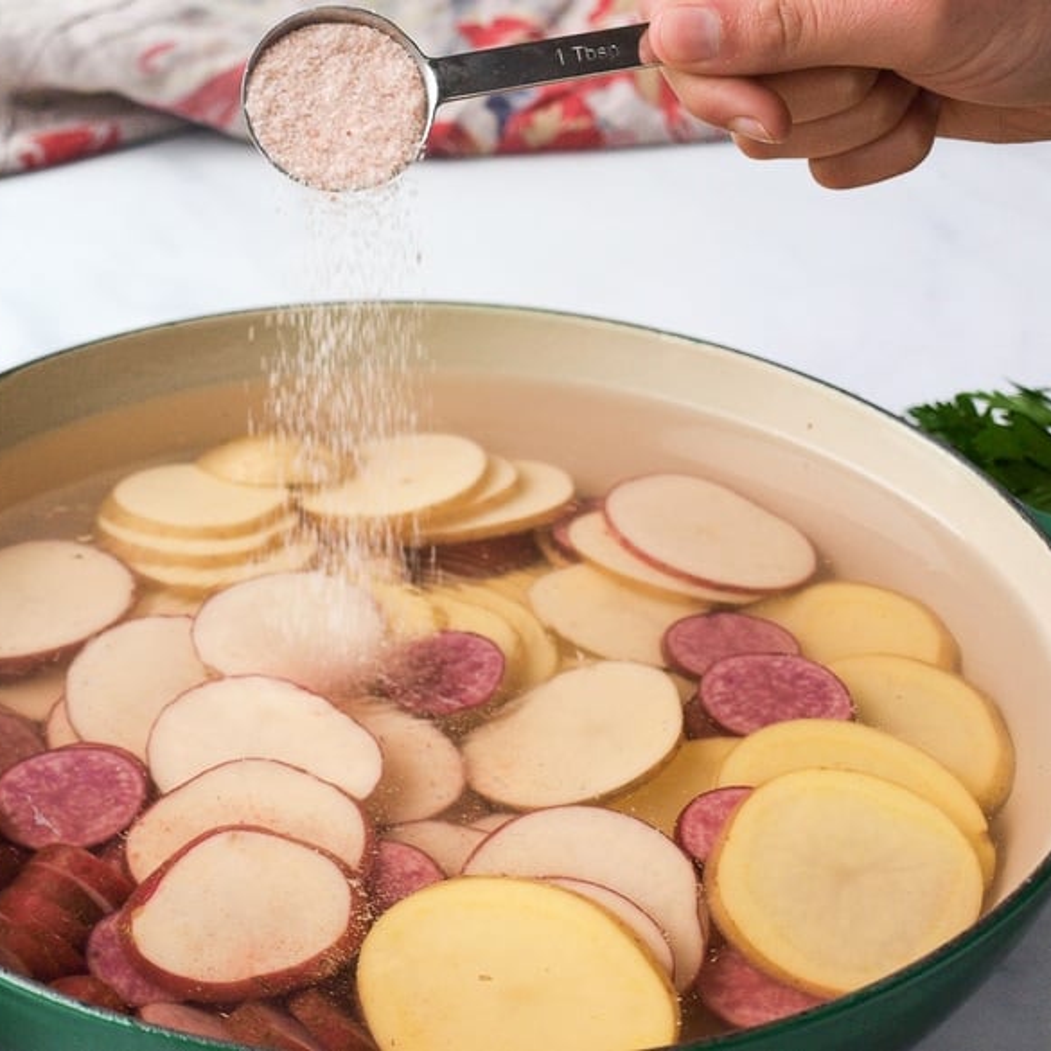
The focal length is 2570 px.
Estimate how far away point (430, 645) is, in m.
0.635
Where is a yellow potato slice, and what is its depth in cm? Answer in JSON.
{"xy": [839, 881], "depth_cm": 53.9}
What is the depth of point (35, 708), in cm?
60.7
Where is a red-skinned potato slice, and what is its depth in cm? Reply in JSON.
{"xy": [250, 809], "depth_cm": 56.1}
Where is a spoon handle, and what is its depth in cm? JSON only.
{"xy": [538, 61], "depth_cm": 59.8}
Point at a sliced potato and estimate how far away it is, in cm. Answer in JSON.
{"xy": [861, 759], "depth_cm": 58.4}
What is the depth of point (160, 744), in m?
0.585
